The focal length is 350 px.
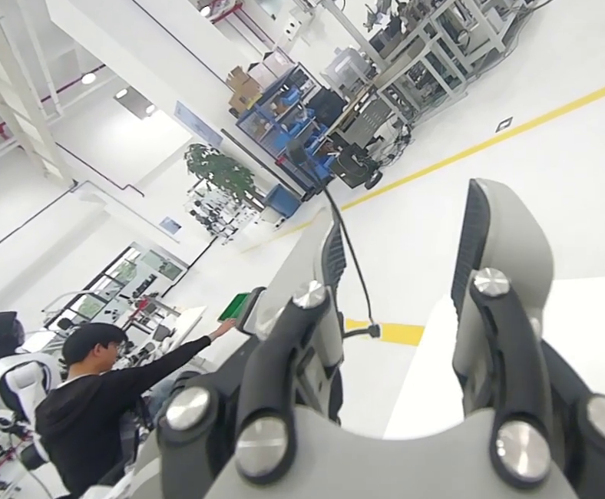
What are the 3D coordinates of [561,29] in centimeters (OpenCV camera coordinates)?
(215.3, -186.2, 223.1)

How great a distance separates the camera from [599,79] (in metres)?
1.499

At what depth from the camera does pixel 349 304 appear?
2328 millimetres

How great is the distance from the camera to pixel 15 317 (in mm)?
2493

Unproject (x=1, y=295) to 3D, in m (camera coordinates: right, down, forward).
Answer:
(-4.582, 0.624, 7.158)

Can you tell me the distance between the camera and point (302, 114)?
193.97 inches

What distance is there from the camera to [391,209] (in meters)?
2.801

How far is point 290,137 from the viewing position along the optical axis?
499.6cm

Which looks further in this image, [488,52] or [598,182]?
[488,52]

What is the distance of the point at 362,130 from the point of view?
406.5 cm

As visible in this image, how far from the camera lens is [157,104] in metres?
5.596

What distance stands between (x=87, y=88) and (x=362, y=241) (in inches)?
279.35

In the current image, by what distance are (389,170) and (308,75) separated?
237.0cm

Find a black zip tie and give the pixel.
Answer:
(352, 256)

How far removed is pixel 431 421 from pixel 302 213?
487.9 centimetres

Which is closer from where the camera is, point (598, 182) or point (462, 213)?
point (598, 182)

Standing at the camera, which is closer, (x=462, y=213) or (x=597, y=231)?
(x=597, y=231)

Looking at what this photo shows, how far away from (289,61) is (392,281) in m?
4.192
